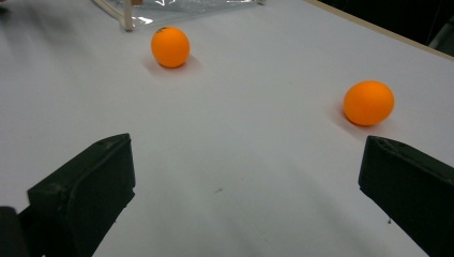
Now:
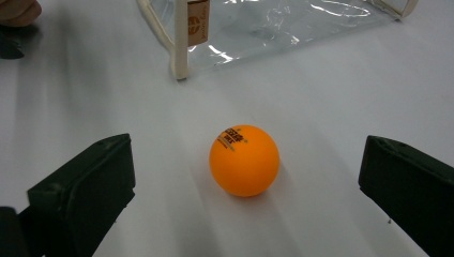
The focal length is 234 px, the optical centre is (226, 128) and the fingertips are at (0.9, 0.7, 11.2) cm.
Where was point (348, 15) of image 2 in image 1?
[231, 1]
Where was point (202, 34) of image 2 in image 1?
[139, 0]
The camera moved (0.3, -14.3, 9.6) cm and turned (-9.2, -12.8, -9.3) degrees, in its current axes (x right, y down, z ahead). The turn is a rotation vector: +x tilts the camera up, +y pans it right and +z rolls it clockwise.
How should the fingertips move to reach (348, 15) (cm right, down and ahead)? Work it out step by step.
Same point in image 1: (231, 1)
Lens distortion: small
Corrected for the turn = (231, 1) rotated by (9.2, 12.8, 9.3) degrees = (316, -52)
Parallax in y = -52 - 15 = -67 px
Pixels from centre = -52 - 128 = -180 px
Depth = (focal length * move down - pixels from centre * move ahead) / parallax = (234 * (-14.3) - (-180) * 9.6) / (-67) = (-3346.2 - (-1728)) / (-67) = -1618.2 / (-67) = 24.2 cm
Right of the camera ≈ 12.8 cm
Down from the camera ≈ -11.8 cm
From the fingertips = (right, down, depth) - fingertips = (12.8, -11.8, 24.2) - (0.9, 0.7, 11.2) = (11.9, -12.5, 13.0) cm
Between the fingers? no
